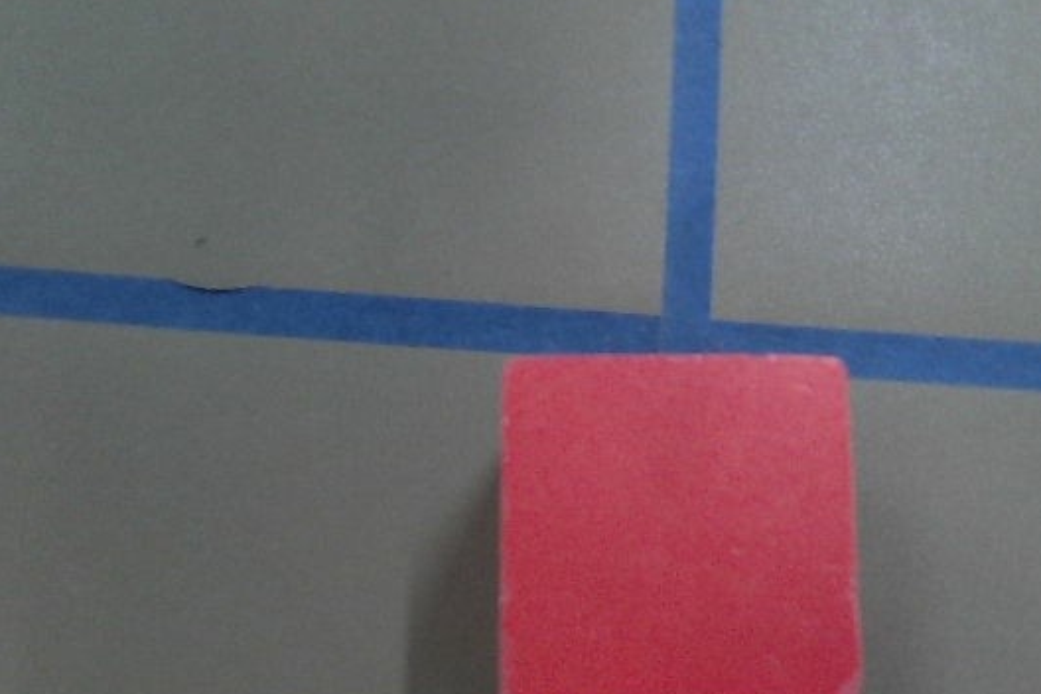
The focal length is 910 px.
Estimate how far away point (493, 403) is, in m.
0.181
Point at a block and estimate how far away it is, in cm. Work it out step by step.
Pixel: (679, 489)
Edges: (503, 532), (854, 532)
Size in the image = 854 - 503 = 351 px
Real size ≈ 4.9 cm
Distance = focal length * real size / size in the image = 910 * 4.9 / 351 = 12.7 cm
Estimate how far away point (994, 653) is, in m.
0.175
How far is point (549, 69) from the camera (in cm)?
19.1
